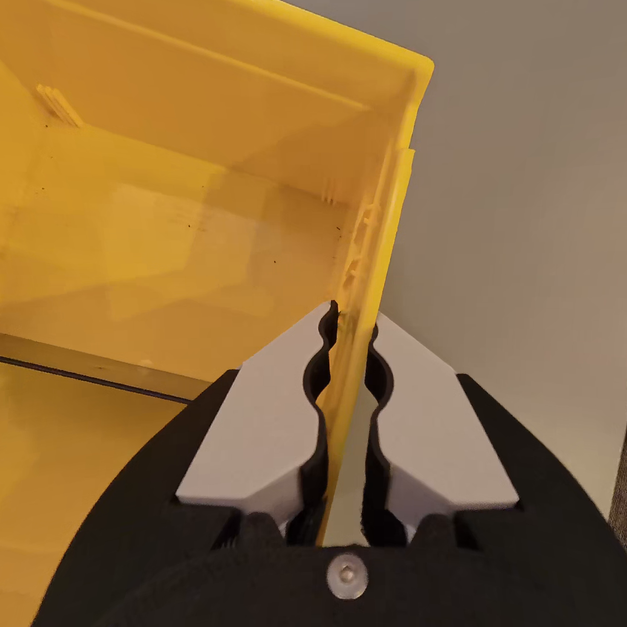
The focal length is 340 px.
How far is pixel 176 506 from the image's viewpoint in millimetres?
62

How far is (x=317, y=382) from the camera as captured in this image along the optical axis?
0.102 meters

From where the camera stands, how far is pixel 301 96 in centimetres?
15.7

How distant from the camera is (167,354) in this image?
0.206 m

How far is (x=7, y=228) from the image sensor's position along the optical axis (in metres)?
0.211

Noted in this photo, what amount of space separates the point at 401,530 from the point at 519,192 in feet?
0.769

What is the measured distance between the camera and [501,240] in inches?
9.02

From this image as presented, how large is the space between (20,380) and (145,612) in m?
0.207

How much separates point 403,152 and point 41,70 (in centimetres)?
18.4

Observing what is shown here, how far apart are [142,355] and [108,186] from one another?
99mm

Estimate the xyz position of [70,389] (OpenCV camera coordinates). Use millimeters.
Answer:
(-132, 43, 201)

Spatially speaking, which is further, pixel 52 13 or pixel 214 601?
pixel 52 13

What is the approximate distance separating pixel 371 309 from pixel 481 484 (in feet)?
0.216

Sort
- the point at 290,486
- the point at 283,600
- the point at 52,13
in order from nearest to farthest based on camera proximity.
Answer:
the point at 283,600
the point at 290,486
the point at 52,13

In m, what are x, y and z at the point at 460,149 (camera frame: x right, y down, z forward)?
(0.104, -0.112, 0.238)

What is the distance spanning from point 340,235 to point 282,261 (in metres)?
0.039

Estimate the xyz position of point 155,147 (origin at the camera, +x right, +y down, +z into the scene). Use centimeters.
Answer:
(-9.0, -9.6, 22.0)

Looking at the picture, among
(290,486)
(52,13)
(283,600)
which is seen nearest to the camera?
(283,600)

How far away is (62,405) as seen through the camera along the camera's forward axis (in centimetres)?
20.0

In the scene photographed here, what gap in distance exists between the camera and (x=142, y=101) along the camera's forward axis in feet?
0.622

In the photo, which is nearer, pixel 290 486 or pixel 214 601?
pixel 214 601

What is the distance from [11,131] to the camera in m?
0.204
